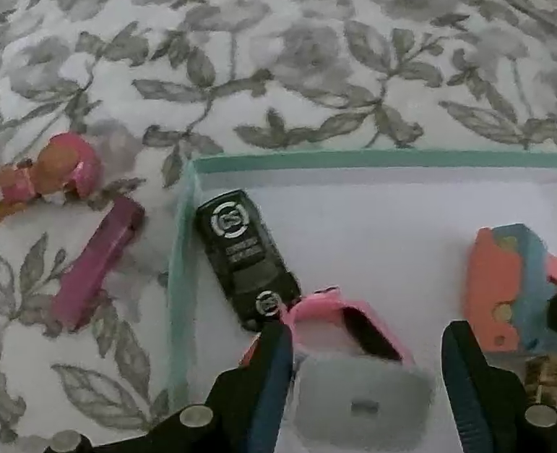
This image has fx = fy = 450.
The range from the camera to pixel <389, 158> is 9.1 inches.
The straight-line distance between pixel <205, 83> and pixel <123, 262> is 5.0 inches.
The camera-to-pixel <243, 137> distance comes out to 10.5 inches.
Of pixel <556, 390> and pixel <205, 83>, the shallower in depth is pixel <556, 390>.
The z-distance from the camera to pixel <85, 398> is 8.0 inches.
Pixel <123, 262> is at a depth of 9.2 inches.
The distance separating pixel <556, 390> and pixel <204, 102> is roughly 10.3 inches.
